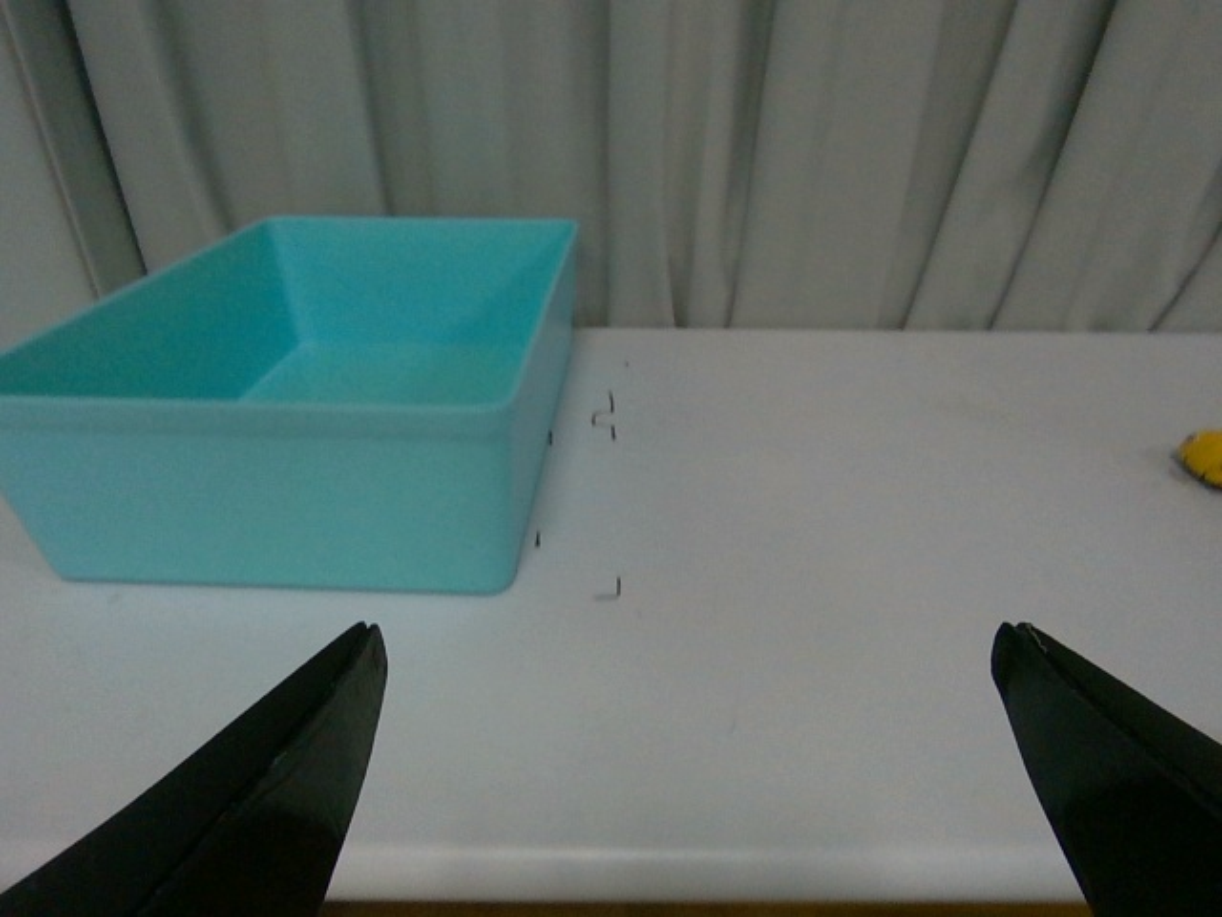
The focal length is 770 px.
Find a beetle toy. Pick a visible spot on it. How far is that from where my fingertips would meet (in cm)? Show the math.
Where the fingertips would meet: at (677, 630), depth ≈ 10.2 cm
Beetle toy: at (1200, 453), depth ≈ 47.4 cm
Ahead = object depth − fingertip depth = 47.4 − 10.2 = 37.2 cm
Right of the fingertips ≈ 36.1 cm
Down from the fingertips ≈ -3.1 cm
Distance = √(ahead² + right² + down²) = √(37.2² + 36.1² + (-3.1)²) = 51.9 cm
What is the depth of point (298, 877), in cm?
7.9
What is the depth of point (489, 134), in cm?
55.8
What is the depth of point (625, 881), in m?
0.26
